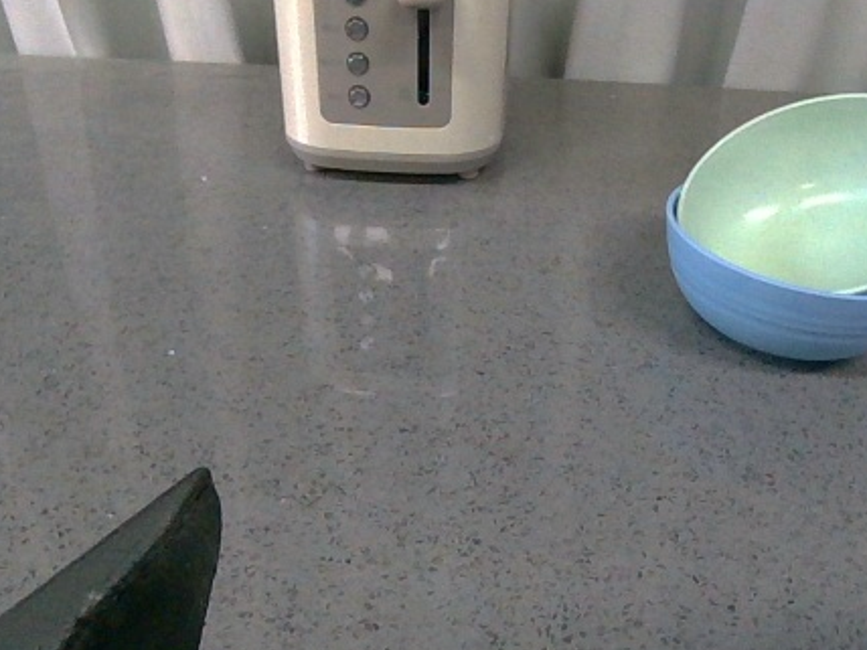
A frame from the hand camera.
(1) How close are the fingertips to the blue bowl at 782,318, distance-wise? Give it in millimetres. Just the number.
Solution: 294
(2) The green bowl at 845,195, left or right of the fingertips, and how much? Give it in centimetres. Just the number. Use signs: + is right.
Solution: 19.0
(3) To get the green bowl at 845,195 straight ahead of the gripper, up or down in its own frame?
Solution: down
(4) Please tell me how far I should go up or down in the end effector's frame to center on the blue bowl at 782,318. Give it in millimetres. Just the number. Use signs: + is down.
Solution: 108
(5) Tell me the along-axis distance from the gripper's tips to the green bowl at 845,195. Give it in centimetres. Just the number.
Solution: 32.9
